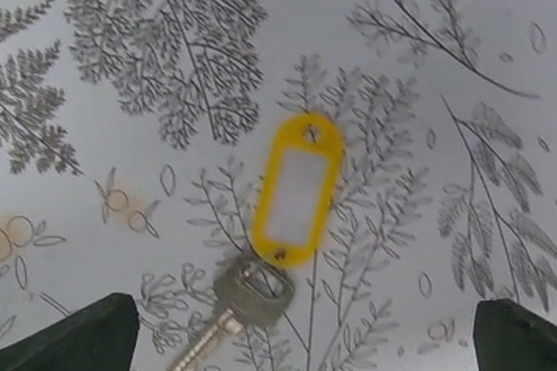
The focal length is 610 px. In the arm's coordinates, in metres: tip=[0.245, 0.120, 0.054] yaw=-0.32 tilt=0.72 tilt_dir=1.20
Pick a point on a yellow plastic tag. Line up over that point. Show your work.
Yellow plastic tag: pixel (305, 158)
Where the gripper would land: (299, 271)
Error right in the image: about 0.002 m
Error up in the image: about 0.036 m
Image right, in the arm's axes = (cos(yaw), sin(yaw)) = (cos(-0.32), sin(-0.32)) = (0.949, -0.315)
Image up, in the arm's axes = (-sin(yaw), cos(yaw)) = (0.315, 0.949)
Move = error right * image right + error up * image up = 0.002 * (0.949, -0.315) + 0.036 * (0.315, 0.949) = (0.013, 0.034) m
Target = tip + move = (0.245, 0.120) + (0.013, 0.034) = (0.258, 0.154) m
Length of the move = sqrt(0.013^2 + 0.034^2) = 0.036 m
Lined up before the move (within 0.02 m)? 0.036 >= 0.02, so no
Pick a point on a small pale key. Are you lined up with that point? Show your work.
Small pale key: pixel (254, 291)
Where the gripper would land: (299, 271)
Error right in the image: about -0.016 m
Error up in the image: about -0.006 m
Image right, in the arm's axes = (cos(yaw), sin(yaw)) = (cos(-0.32), sin(-0.32)) = (0.949, -0.315)
Image up, in the arm's axes = (-sin(yaw), cos(yaw)) = (0.315, 0.949)
Move = error right * image right + error up * image up = -0.016 * (0.949, -0.315) + (-0.006) * (0.315, 0.949) = (-0.017, -0.001) m
Target = tip + move = (0.245, 0.120) + (-0.017, -0.001) = (0.228, 0.119) m
Length of the move = sqrt((-0.017)^2 + (-0.001)^2) = 0.017 m
Lined up (within 0.02 m)? 0.017 < 0.02, so yes
